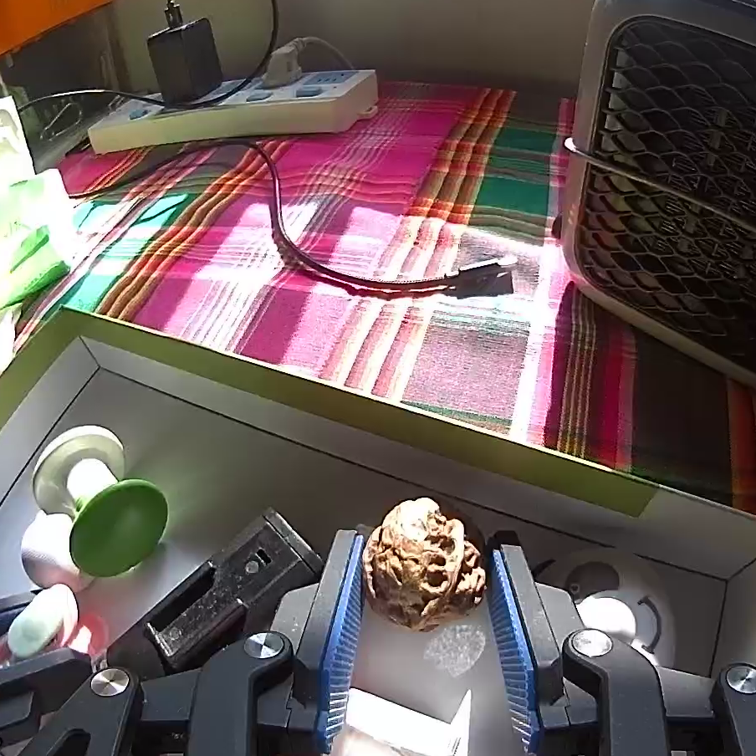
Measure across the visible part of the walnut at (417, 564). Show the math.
Actual span ≈ 2.8 cm
Opposite edges: (386, 513), (451, 620)
Apparent span = √((451 - 386)² + (620 - 513)²) = 125 px
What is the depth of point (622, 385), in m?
0.166
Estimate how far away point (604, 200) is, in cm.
14.7
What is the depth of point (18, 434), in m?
0.148
